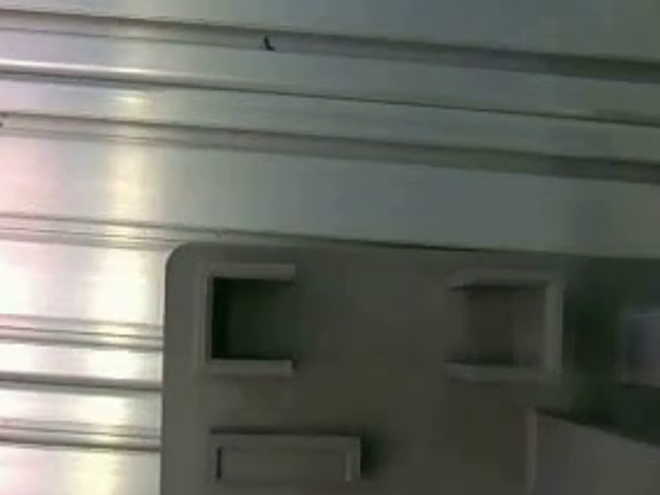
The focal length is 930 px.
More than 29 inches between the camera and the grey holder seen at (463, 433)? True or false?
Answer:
false
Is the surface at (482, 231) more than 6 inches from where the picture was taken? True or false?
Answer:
true
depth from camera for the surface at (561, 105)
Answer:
The depth is 14.7 inches.
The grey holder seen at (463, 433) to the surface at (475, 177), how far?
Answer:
Roughly 3.9 inches in a straight line.
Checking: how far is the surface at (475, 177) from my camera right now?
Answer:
Close to 14.5 inches.
